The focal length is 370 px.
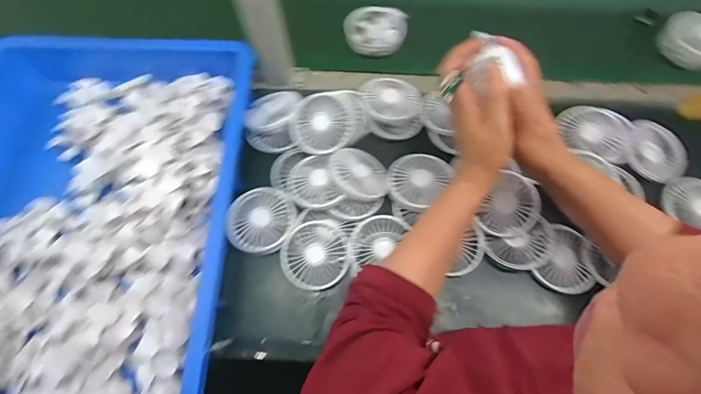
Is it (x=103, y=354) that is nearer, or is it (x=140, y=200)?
(x=103, y=354)

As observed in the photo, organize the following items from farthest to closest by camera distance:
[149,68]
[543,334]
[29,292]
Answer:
[149,68] → [29,292] → [543,334]

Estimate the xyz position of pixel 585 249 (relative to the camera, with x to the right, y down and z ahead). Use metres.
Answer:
(0.306, 0.069, 0.477)

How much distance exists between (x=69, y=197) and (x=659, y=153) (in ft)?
2.750

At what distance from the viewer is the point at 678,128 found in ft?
1.911

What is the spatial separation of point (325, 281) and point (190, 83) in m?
0.355

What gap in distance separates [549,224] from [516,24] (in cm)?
40.6

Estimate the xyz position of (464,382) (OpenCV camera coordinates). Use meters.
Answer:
(0.069, 0.111, 0.219)

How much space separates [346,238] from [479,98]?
238mm

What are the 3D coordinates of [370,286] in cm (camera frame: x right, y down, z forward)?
(2.2, 9.7, 39.6)

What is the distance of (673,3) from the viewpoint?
0.732 metres

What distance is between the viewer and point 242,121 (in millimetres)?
542

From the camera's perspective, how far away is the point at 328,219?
0.500 meters

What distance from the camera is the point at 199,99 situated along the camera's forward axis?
524mm

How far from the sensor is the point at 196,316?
40.3 centimetres

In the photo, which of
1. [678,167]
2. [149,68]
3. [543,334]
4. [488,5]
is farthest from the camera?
[488,5]

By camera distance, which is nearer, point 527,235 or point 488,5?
point 527,235

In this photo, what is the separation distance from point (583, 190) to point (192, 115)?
0.497m

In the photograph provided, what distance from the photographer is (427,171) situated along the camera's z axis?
0.510 m

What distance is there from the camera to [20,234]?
0.503 m

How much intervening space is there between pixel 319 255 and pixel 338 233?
4.0 cm

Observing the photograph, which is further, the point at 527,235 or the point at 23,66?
the point at 23,66

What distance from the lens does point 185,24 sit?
0.636m
